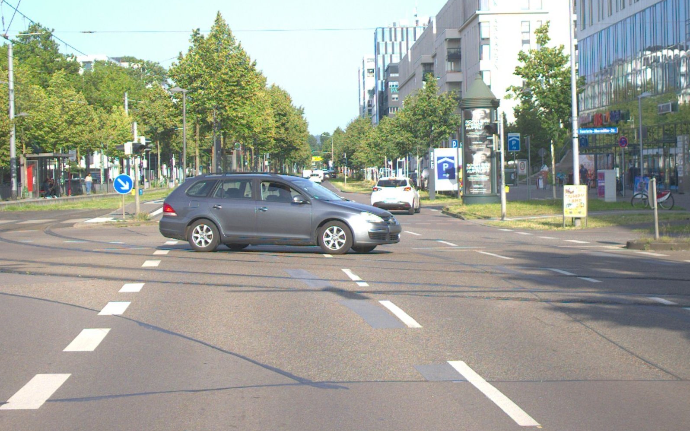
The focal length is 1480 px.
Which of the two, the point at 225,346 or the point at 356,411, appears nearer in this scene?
the point at 356,411

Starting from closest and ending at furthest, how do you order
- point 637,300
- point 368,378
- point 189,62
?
point 368,378, point 637,300, point 189,62

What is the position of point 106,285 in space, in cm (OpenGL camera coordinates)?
(-310, -90, -1929)

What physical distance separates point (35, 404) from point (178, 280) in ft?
34.6

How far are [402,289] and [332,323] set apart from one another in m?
4.27

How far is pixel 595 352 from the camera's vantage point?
12.0 metres

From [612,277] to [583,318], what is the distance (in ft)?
19.3

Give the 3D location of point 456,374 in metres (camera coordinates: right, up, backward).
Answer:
(0.82, -1.16, -10.87)

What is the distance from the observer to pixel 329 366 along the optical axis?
1129 cm

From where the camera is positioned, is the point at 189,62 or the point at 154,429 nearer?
the point at 154,429

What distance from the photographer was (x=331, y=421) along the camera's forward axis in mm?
8872

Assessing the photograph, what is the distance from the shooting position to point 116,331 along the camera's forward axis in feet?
44.5

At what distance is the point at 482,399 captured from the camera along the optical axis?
9.70 m

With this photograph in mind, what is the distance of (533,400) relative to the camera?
31.8ft

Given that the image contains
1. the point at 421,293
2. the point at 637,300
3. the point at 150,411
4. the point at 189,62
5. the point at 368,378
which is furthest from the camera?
the point at 189,62

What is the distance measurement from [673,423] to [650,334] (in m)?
4.50

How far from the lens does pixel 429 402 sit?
31.7 feet

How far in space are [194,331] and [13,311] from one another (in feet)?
10.1

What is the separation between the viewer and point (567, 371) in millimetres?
11156

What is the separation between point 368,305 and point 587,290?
335cm

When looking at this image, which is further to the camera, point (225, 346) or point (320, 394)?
point (225, 346)

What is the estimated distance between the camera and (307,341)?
1277cm

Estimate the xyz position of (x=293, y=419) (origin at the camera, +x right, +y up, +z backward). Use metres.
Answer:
(-0.31, -1.23, -9.01)
